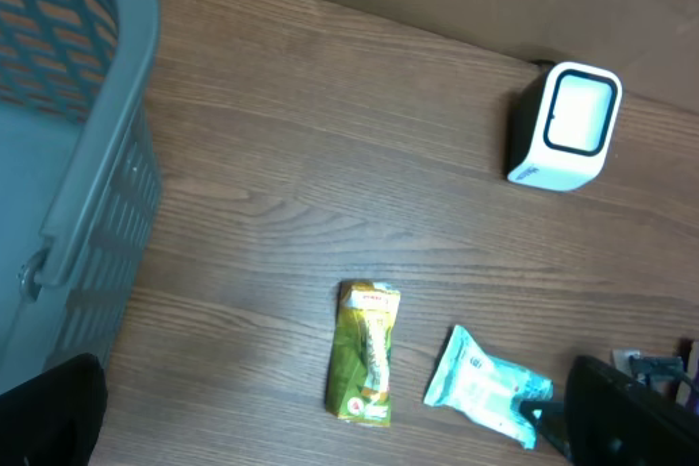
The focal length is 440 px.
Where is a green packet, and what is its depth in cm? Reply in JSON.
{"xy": [480, 385], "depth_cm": 45.8}
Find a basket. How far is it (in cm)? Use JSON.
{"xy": [26, 177], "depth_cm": 42.8}
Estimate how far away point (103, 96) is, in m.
0.188
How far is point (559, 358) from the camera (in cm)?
49.5
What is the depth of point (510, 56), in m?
0.553
